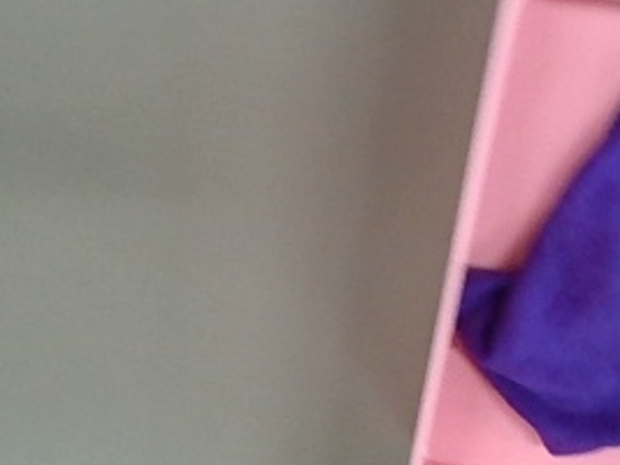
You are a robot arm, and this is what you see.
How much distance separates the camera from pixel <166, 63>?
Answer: Approximately 18.5 in.
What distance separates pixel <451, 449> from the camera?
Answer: I'd say 21.5 in.
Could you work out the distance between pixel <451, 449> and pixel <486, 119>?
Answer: That's roughly 9.8 in.
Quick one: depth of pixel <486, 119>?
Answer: Its depth is about 14.9 in.
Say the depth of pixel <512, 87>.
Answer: Looks like 17.7 in.
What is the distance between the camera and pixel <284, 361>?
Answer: Approximately 21.0 in.
